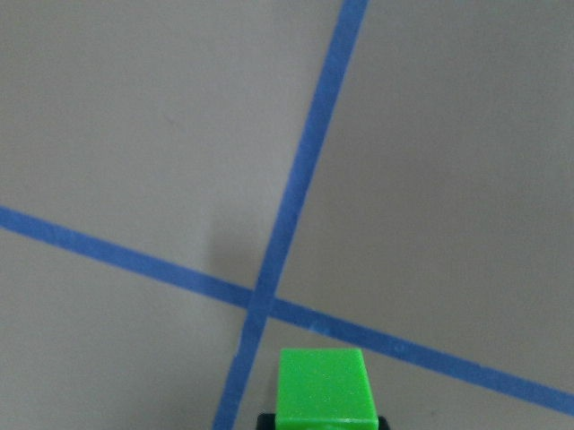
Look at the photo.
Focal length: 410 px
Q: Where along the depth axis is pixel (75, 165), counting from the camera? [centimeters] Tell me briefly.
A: 18.8 cm, roughly.
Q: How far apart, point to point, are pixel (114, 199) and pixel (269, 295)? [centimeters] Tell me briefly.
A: About 8.3 cm apart.
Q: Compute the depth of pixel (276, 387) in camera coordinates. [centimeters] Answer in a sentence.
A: Its depth is about 19.8 cm.
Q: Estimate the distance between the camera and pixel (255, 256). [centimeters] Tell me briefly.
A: Approximately 19.0 cm.
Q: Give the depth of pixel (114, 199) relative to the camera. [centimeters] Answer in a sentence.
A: Its depth is about 18.9 cm.
